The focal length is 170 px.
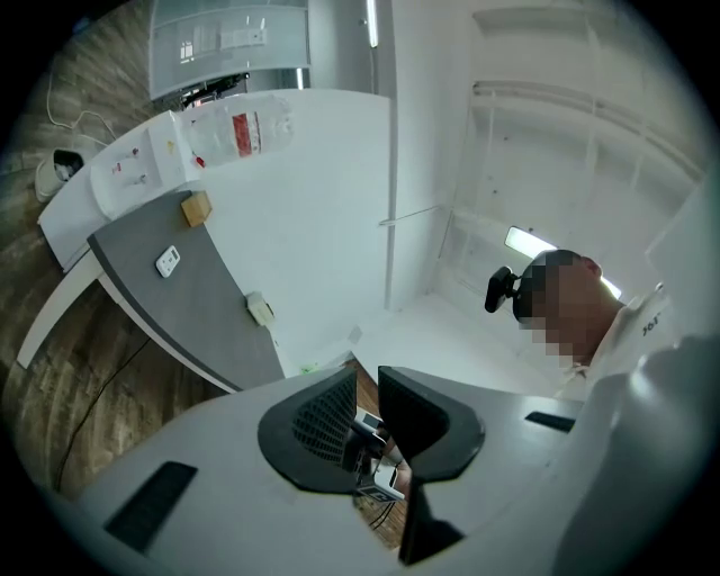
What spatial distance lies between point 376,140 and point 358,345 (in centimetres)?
224.1

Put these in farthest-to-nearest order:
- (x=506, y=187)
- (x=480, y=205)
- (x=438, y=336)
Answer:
(x=438, y=336) → (x=480, y=205) → (x=506, y=187)

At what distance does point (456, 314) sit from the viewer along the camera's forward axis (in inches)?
101.18

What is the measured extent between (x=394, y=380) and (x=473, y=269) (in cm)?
268.2

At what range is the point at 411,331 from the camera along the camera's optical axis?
237.0cm

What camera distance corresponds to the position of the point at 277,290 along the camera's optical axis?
1244mm

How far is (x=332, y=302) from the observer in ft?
5.536

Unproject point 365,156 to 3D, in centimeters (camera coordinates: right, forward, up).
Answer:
(1.0, 105.4, 93.0)

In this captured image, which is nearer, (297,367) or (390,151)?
(390,151)

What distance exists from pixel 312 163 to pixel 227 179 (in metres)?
0.499

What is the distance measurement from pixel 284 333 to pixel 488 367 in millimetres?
2625

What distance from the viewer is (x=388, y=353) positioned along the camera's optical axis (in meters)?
2.137

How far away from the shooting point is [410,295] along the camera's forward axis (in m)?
2.522

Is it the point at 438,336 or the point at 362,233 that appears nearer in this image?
the point at 362,233

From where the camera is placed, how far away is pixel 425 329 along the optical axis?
239.6 centimetres

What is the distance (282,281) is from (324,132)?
1072 millimetres

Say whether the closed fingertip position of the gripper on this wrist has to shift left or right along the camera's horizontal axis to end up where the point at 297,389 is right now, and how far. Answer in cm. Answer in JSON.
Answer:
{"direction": "left", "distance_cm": 4.2}

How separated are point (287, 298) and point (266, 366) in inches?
24.33

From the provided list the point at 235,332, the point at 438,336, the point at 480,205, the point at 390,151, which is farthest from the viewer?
the point at 438,336

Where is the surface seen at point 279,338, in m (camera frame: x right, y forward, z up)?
(-0.815, 1.509, -0.512)

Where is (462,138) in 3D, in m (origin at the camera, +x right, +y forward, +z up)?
(1.113, 1.384, 1.648)

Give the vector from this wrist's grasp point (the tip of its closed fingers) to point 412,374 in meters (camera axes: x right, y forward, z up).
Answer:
(0.021, -0.016, 0.000)

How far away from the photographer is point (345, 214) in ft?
4.085

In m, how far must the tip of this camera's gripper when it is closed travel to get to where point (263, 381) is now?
0.849

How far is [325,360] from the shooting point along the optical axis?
2.068 m

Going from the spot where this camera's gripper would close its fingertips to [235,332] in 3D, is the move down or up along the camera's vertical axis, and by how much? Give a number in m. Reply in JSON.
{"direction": "down", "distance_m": 0.165}

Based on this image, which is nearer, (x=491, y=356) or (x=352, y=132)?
(x=352, y=132)
